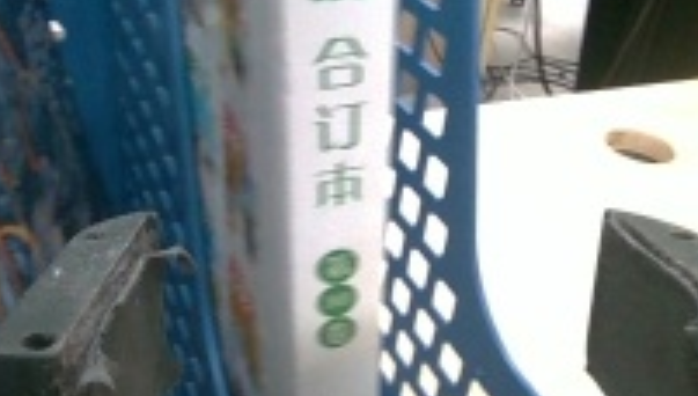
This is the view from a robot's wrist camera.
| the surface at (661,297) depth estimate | 0.09 m. |
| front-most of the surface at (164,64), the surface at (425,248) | The surface at (164,64). |
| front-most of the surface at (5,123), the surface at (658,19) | The surface at (5,123). |
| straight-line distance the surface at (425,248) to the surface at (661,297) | 0.16 m. |
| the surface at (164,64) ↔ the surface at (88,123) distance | 0.12 m. |
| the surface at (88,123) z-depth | 0.29 m. |
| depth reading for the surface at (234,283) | 0.16 m. |
